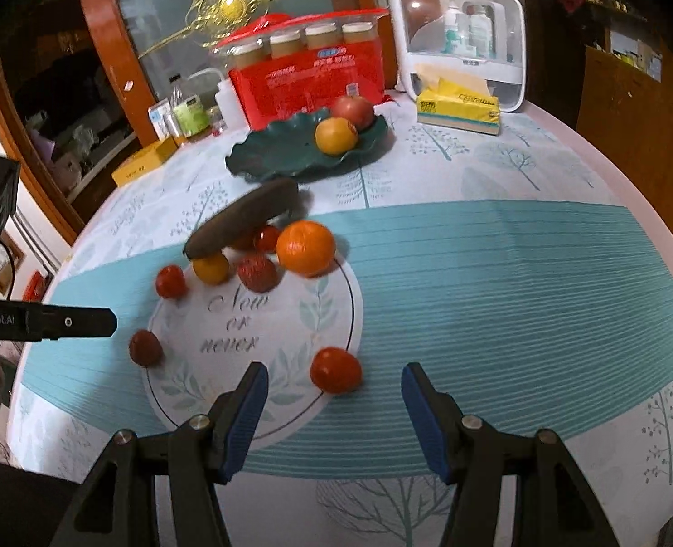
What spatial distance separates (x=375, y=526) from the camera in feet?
0.34

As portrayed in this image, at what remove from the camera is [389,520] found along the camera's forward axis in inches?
4.08

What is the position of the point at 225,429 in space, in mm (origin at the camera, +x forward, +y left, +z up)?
(69, 34, -46)

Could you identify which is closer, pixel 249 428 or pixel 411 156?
pixel 249 428

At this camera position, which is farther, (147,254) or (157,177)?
(157,177)

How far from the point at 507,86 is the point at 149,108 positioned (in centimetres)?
89.0

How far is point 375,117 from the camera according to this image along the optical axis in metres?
0.37

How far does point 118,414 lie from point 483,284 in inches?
13.03

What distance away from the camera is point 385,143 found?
1.179ft

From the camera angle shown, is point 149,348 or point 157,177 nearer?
point 149,348

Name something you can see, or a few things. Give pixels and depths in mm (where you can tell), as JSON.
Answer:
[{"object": "white storage box", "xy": [461, 42]}, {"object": "red package", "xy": [311, 87], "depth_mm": 438}, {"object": "yellow tissue pack", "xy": [458, 110], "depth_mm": 347}, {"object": "small red fruit", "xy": [336, 369], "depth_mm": 149}]

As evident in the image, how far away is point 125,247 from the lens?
33.5 centimetres

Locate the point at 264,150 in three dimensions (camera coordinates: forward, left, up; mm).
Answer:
(406, 115, 200)

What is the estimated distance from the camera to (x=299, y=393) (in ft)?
0.54

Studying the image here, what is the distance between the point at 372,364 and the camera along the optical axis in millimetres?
169

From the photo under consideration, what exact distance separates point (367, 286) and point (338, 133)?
214mm

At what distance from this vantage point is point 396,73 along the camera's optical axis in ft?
1.81

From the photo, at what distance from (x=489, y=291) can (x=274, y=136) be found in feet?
1.37
